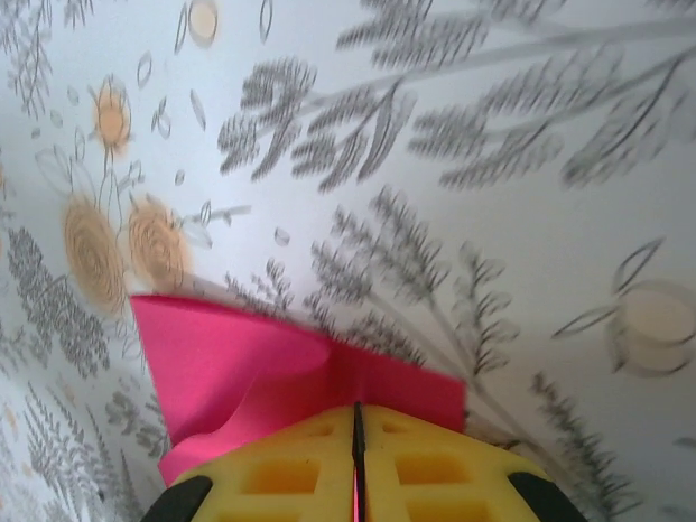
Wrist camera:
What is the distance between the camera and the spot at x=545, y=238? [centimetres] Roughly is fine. ~6 cm
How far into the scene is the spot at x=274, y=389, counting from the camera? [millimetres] ~108 mm
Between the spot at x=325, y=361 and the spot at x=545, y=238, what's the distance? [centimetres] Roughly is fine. ~5 cm
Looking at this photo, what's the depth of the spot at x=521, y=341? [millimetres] ~70 mm
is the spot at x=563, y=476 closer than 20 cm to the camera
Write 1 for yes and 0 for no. 1
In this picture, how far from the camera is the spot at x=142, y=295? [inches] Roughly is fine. ~5 in
